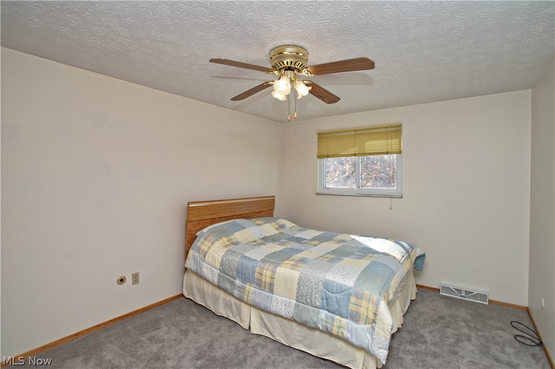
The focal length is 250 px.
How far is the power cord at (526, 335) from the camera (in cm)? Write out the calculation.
Edges: (510, 325), (542, 341)
Physical size ≈ 32.6 cm
Size in pixels = √((542 − 510)² + (341 − 325)²) = 36 px
Distance = focal length × physical size ÷ size in pixels = 250 × 32.6 ÷ 36 = 226.4 cm
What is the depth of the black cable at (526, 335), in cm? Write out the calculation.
Edges: (510, 325), (542, 342)
Physical size ≈ 32.9 cm
Size in pixels = √((542 − 510)² + (342 − 325)²) = 36 px
Distance = focal length × physical size ÷ size in pixels = 250 × 32.9 ÷ 36 = 228.5 cm
